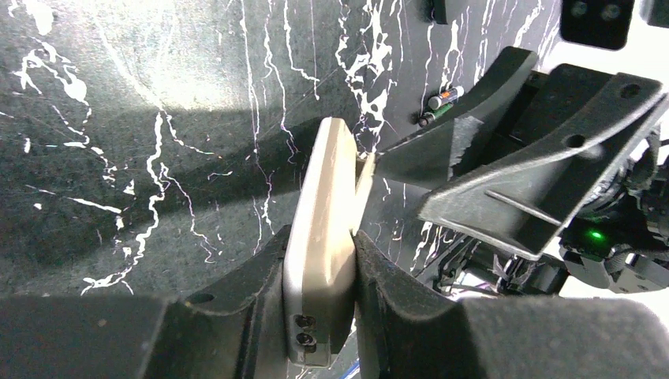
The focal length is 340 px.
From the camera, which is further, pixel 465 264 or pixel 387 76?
pixel 465 264

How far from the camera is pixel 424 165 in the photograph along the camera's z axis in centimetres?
20.7

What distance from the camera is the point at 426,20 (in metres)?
0.238

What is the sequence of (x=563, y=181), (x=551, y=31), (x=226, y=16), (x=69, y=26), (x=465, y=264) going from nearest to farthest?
(x=69, y=26), (x=226, y=16), (x=563, y=181), (x=551, y=31), (x=465, y=264)

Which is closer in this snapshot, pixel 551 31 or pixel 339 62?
pixel 339 62

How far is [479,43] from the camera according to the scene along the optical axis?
308 millimetres

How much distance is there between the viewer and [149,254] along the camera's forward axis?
0.512 feet

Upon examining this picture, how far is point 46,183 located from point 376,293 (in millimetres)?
119

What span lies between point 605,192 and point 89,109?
0.278 m

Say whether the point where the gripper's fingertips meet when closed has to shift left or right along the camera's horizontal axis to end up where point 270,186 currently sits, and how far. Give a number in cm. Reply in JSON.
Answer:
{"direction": "left", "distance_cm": 3.1}

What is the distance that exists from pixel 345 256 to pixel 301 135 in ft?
0.342

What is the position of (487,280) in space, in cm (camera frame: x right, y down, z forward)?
(24.5, 13.5, 52.1)

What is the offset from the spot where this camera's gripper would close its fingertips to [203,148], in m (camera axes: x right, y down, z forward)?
(-0.054, -0.038, 0.006)

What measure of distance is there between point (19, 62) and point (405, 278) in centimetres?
12.9

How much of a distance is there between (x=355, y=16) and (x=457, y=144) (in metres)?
0.096

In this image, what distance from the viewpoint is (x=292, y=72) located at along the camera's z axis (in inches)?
6.84

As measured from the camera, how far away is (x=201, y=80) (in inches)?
5.60

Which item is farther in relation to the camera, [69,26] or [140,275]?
[140,275]

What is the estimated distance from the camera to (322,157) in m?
0.147

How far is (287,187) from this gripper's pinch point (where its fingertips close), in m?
0.063

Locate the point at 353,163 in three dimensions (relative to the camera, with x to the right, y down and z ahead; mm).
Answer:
(12, -14, 166)

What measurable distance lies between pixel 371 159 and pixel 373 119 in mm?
60

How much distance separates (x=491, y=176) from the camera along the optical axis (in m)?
0.160

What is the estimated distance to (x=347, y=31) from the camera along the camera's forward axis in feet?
0.621

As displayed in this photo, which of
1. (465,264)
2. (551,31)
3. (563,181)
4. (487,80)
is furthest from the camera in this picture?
(465,264)

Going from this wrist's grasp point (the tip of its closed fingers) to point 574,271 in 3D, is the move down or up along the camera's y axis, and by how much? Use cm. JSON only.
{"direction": "down", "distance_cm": 5.1}

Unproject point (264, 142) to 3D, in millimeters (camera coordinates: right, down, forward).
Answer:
(-33, -26, 179)
